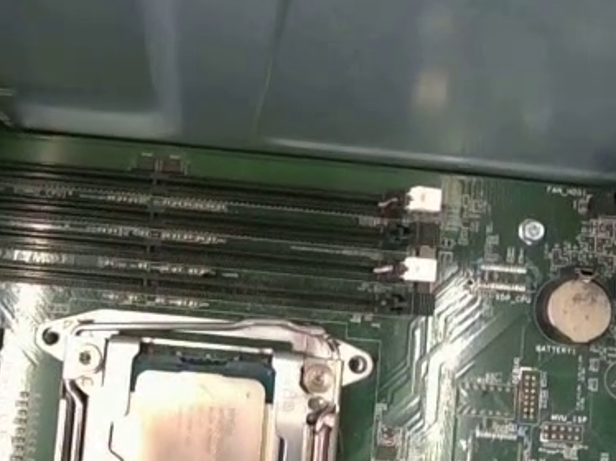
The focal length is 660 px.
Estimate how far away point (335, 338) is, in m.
0.201
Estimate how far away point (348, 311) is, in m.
0.202
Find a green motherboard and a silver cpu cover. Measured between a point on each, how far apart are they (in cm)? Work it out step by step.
Green motherboard: pixel (494, 438), depth ~ 20.1 cm
Silver cpu cover: pixel (195, 419), depth ~ 19.1 cm
Gap across the image ~ 9.3 cm
Depth gap = 20.1 - 19.1 = 1.0 cm
Distance = sqrt(gap across the image**2 + depth gap**2) = sqrt(9.3**2 + 1.0**2) = 9.4 cm
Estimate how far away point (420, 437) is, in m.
0.201
